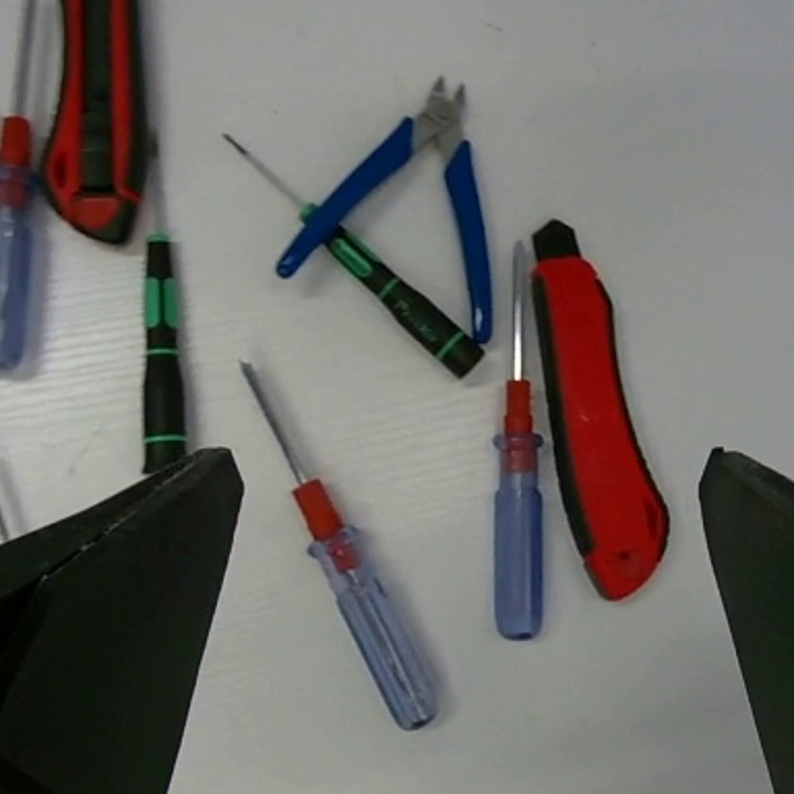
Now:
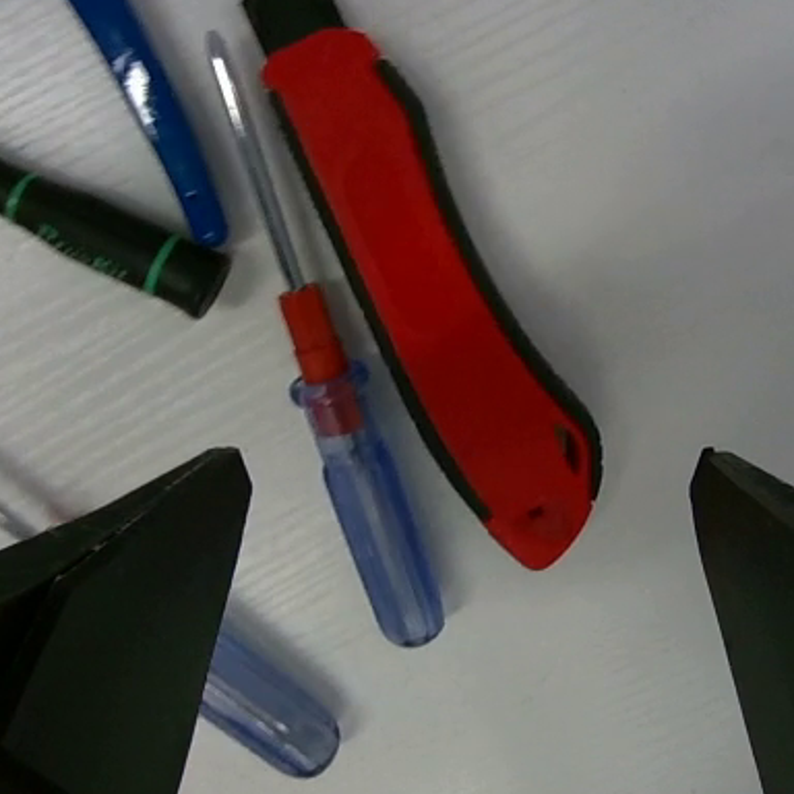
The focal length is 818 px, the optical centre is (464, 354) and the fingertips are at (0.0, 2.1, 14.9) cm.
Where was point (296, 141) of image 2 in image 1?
[543, 305]
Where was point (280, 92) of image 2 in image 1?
[544, 278]
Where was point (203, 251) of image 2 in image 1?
[475, 344]
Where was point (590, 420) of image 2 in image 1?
[664, 504]
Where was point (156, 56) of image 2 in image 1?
[489, 244]
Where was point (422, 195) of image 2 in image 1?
[605, 347]
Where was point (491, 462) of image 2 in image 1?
[602, 514]
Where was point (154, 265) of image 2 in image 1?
[448, 343]
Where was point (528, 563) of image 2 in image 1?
[609, 593]
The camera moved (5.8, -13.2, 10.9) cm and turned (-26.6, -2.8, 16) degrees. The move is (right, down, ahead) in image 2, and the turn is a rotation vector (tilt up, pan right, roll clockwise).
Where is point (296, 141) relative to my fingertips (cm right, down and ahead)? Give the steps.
Same point in image 1: (543, 305)
Lens distortion: small
Corrected for the turn = (543, 305) rotated by (26.6, 2.8, -16) degrees = (521, -146)
Disparity in y = -146 - 141 = -287 px
Pixels from centre = -146 - 354 = -500 px
Depth = (focal length × move down - pixels from centre × move ahead) / disparity = (818 × (-13.2) - (-500) × 10.9) / (-287) = (-10797.6 - (-5450)) / (-287) = -5347.6 / (-287) = 18.6 cm
Right of the camera = (x - centre x) × depth / focal length = (296 - 464) × 18.6 / 818 = -3.8 cm
Down from the camera = (y - centre y) × depth / focal length = (141 - 354) × 18.6 / 818 = -4.8 cm
Offset = (right, down, depth) - fingertips = (-3.8, -4.8, 18.6) - (0.0, 2.1, 14.9) = (-3.8, -6.9, 3.7) cm
Between the fingers? no
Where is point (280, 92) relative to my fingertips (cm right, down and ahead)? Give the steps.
Same point in image 1: (544, 278)
Lens distortion: small
Corrected for the turn = (544, 278) rotated by (26.6, 2.8, -16) degrees = (514, -183)
Disparity in y = -183 - 92 = -275 px
Pixels from centre = -183 - 354 = -537 px
Depth = (focal length × move down - pixels from centre × move ahead) / disparity = (818 × (-13.2) - (-537) × 10.9) / (-275) = (-10797.6 - (-5853.3)) / (-275) = -4944.3 / (-275) = 18.0 cm
Right of the camera = (x - centre x) × depth / focal length = (280 - 464) × 18.0 / 818 = -4.0 cm
Down from the camera = (y - centre y) × depth / focal length = (92 - 354) × 18.0 / 818 = -5.8 cm
Offset = (right, down, depth) - fingertips = (-4.0, -5.8, 18.0) - (0.0, 2.1, 14.9) = (-4.0, -7.9, 3.1) cm
Between the fingers? no
